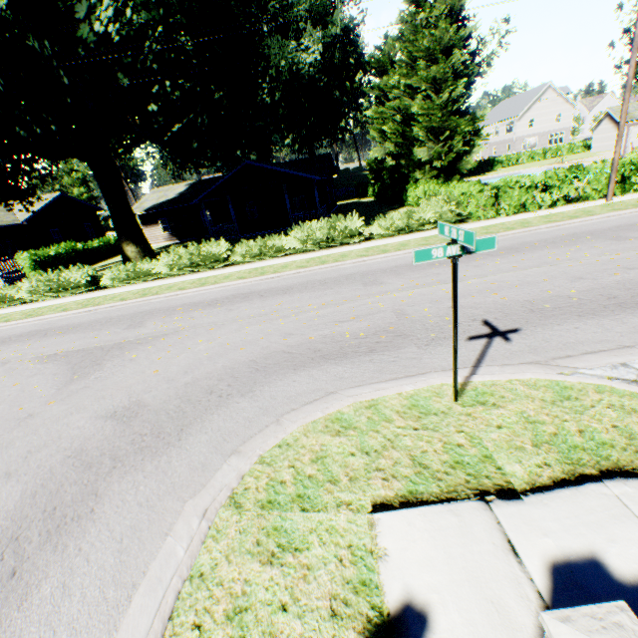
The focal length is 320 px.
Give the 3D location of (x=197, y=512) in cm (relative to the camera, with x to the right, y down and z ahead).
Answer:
(-143, 229, 376)

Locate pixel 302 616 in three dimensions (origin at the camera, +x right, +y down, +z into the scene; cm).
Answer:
(-13, 244, 262)

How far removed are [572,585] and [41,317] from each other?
18044 millimetres

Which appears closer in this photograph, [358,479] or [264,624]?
[264,624]

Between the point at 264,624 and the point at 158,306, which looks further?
the point at 158,306

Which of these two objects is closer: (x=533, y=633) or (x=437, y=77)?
(x=533, y=633)

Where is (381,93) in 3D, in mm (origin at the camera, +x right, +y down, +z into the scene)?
(6976, -25282, 35719)

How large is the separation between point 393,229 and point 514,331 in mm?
11076

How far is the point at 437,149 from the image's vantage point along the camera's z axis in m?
24.0

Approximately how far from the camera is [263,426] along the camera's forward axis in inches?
195

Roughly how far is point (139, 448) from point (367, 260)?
10.6m

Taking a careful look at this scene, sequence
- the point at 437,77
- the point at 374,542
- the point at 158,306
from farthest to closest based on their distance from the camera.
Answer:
the point at 437,77, the point at 158,306, the point at 374,542

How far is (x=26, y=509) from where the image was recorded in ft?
14.0

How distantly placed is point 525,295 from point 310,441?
635 centimetres

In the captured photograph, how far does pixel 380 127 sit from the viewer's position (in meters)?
36.5

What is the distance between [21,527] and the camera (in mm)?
4004

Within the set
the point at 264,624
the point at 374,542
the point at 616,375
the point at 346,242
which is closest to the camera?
the point at 264,624

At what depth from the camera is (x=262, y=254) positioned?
16.5 m

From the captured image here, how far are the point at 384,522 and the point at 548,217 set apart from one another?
1588cm

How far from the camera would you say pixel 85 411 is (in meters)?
6.27

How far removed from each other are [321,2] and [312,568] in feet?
149

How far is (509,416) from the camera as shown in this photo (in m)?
4.17

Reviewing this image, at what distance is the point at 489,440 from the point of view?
3.88m
